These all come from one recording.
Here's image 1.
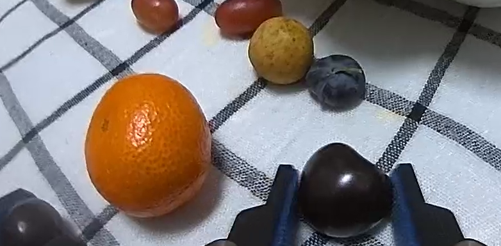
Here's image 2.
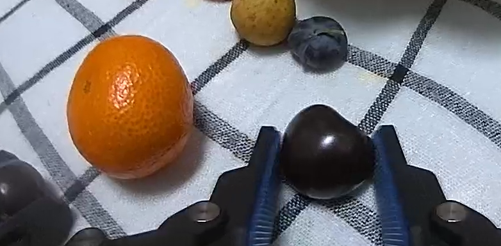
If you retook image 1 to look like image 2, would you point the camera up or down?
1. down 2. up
1.
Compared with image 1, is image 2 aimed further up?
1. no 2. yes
1.
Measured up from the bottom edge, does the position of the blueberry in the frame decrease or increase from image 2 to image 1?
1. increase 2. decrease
2.
